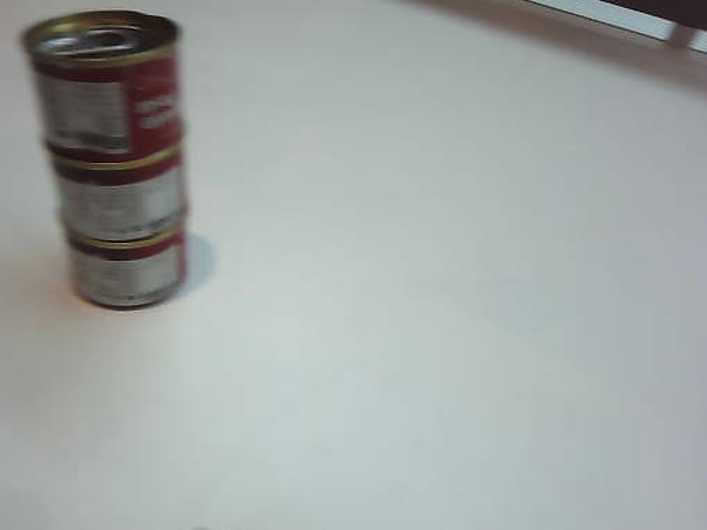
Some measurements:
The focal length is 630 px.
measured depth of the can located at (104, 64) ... 0.203 m
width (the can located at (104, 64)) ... 0.047 m
